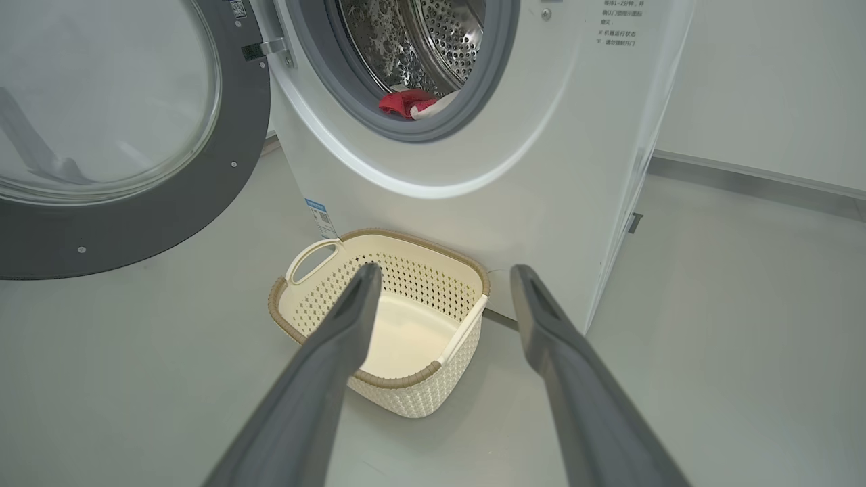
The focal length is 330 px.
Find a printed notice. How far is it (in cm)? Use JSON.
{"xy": [626, 24], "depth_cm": 24.9}
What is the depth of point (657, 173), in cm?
85.9
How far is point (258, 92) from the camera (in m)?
0.46
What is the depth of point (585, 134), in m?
0.31
